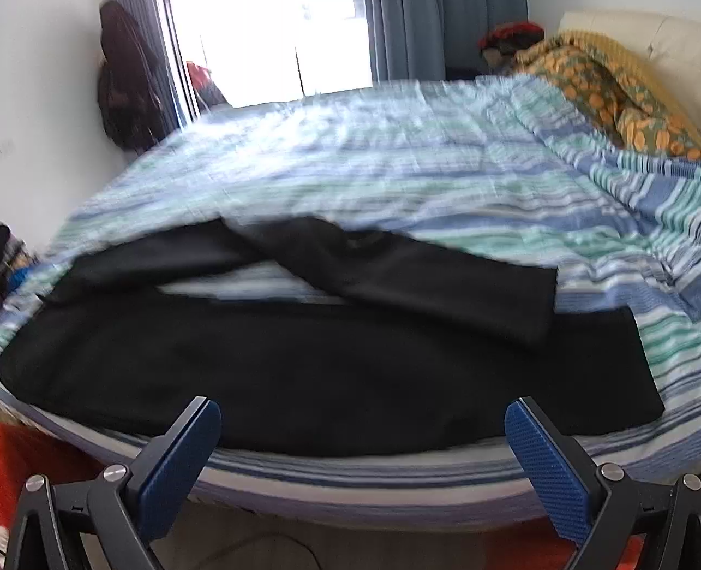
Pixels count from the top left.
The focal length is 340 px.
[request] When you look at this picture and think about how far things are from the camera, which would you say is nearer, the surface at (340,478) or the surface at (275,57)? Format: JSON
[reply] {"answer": "surface at (340,478)"}
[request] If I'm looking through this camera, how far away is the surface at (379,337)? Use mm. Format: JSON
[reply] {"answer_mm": 321}
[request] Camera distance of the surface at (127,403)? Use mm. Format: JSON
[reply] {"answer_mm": 285}
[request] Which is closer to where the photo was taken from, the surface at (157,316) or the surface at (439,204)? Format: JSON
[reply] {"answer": "surface at (157,316)"}
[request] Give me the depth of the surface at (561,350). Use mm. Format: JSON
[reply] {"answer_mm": 273}
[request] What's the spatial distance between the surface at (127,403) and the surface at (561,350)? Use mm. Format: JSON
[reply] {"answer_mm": 447}
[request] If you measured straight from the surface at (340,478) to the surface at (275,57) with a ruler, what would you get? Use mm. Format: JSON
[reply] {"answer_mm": 3308}
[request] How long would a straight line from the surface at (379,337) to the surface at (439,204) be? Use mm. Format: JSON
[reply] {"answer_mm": 306}
